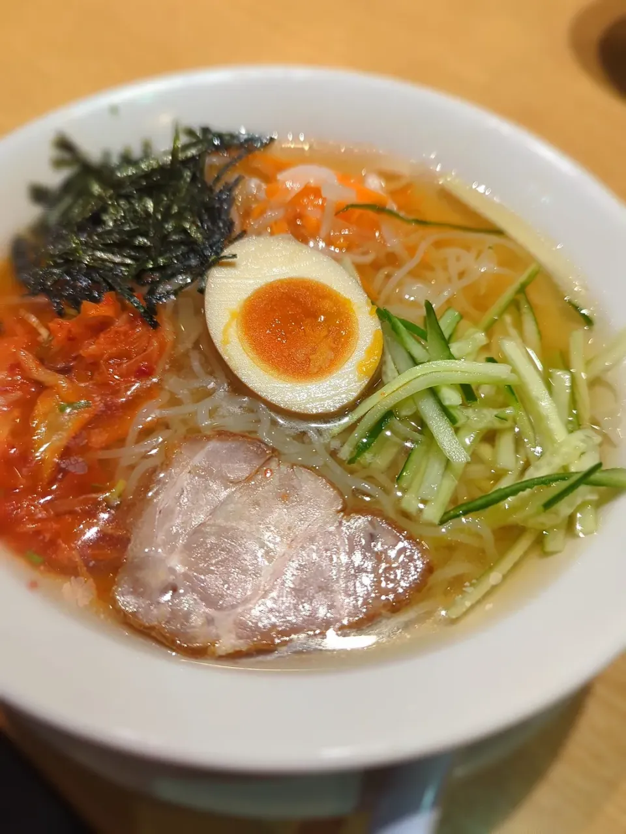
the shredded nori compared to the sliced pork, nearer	the sliced pork
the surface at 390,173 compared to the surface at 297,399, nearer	the surface at 297,399
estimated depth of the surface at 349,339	9.9 inches
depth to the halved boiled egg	10.0 inches
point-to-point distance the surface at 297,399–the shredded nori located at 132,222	3.2 inches
